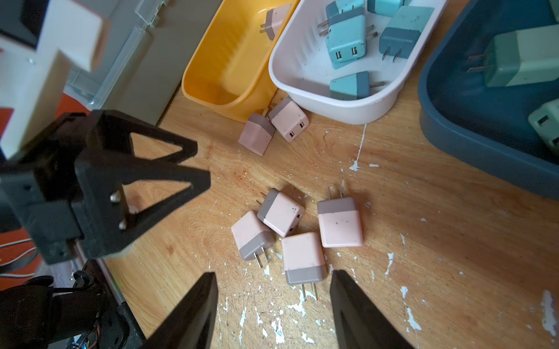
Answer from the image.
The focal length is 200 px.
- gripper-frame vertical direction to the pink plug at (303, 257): down
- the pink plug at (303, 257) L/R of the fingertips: right
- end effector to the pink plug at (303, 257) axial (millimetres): 85
